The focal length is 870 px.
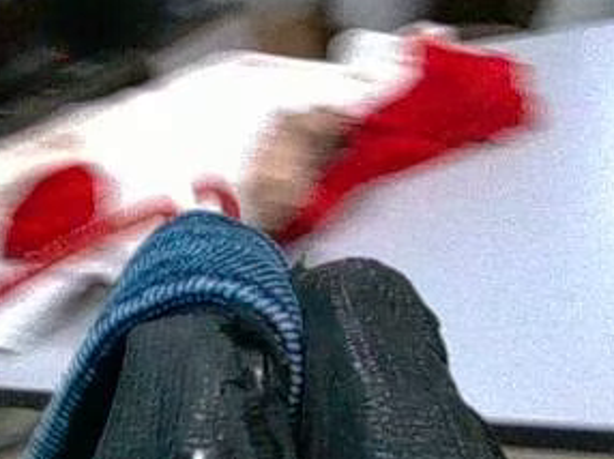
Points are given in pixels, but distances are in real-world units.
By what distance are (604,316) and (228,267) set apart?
1.286ft

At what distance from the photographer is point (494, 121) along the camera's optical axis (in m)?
0.704

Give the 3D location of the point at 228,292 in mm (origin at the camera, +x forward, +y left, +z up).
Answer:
(78, 7, -6)

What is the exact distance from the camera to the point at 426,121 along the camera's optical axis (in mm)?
691

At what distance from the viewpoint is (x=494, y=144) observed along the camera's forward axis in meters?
0.717

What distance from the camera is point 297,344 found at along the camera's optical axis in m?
0.079

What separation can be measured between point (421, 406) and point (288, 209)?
48.0cm

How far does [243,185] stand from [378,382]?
484 millimetres

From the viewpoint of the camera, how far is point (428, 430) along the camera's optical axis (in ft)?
0.219

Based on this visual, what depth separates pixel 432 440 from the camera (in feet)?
0.215

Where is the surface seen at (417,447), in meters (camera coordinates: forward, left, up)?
(0.065, -0.008, -0.016)

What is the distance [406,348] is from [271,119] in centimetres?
54.3

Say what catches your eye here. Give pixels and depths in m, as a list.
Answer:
- blue cloth (196, 271): 0.081 m

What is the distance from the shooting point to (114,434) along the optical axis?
6.6 cm

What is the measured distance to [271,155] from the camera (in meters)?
0.568
